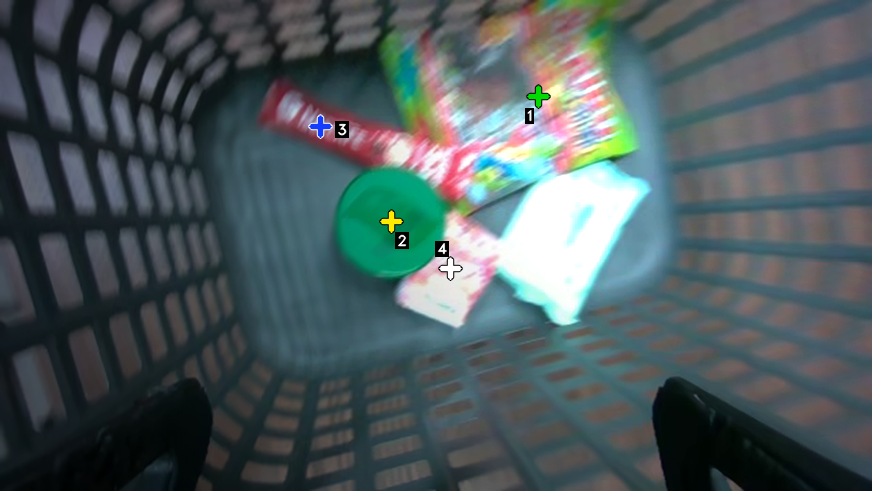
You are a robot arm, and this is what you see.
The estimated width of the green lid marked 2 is 64 millimetres.
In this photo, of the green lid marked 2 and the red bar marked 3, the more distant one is the red bar.
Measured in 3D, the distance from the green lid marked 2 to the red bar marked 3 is 105 millimetres.
